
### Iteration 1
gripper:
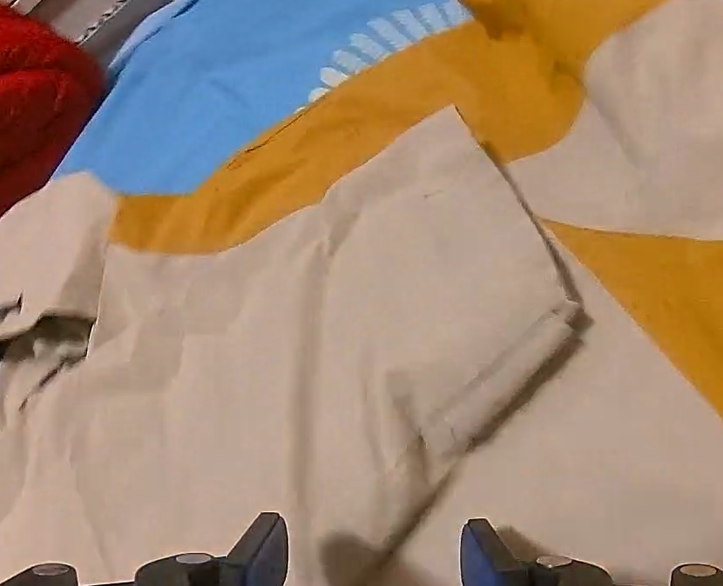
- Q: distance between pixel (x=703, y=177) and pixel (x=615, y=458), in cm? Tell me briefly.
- The distance separating pixel (x=703, y=177) and pixel (x=615, y=458) is roughly 9.2 centimeters.
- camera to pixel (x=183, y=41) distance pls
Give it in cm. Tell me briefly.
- The scene depth at pixel (x=183, y=41) is 60.8 centimeters.
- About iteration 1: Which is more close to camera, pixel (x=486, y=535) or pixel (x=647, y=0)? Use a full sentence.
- When pixel (x=486, y=535) and pixel (x=647, y=0) are compared by distance to the camera, the closer is pixel (x=486, y=535).

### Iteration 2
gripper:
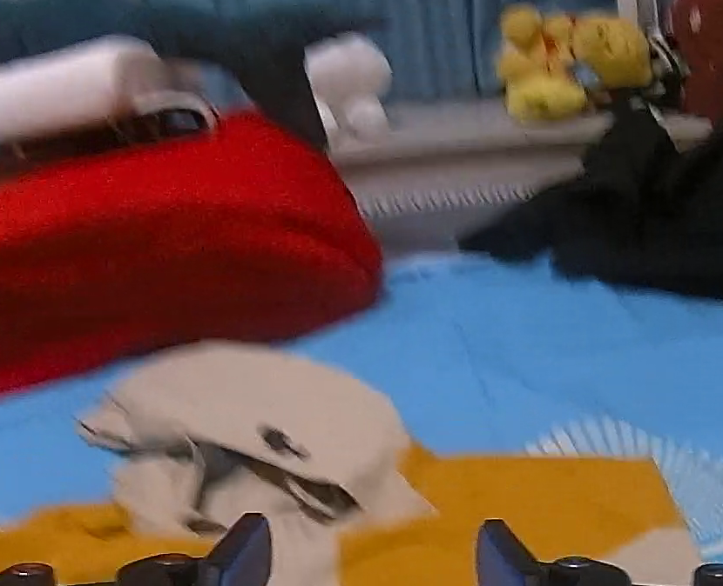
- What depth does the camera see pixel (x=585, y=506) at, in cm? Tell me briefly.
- The distance from the camera to pixel (x=585, y=506) is 43.7 centimeters.
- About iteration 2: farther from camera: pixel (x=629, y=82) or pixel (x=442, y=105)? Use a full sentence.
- Checking pixel (x=629, y=82) against pixel (x=442, y=105), the farther from the camera turns out to be pixel (x=442, y=105).
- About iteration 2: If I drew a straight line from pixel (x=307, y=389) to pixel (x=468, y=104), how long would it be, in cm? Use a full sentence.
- Measured in 3D, the distance from pixel (x=307, y=389) to pixel (x=468, y=104) is 127.8 centimeters.
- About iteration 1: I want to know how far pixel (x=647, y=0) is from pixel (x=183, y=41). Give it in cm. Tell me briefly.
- As the crow flies, pixel (x=647, y=0) to pixel (x=183, y=41) is 49.8 centimeters.
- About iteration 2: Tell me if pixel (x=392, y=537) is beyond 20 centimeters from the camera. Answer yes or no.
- yes
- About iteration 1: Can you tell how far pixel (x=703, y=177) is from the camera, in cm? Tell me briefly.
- Pixel (x=703, y=177) is at a depth of 18.0 centimeters.
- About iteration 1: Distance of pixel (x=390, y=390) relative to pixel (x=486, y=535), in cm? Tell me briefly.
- Straight-line distance, pixel (x=486, y=535) to pixel (x=390, y=390): 8.7 centimeters.
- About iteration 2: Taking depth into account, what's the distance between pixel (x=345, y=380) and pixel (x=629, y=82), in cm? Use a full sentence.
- The vector from pixel (x=345, y=380) to pixel (x=629, y=82) has a length of 106.3 centimeters.
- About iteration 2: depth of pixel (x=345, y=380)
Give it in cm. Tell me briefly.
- The depth of pixel (x=345, y=380) is 56.1 centimeters.
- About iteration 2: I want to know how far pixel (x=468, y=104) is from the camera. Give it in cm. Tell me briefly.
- Pixel (x=468, y=104) has a depth from the camera of 164.6 centimeters.
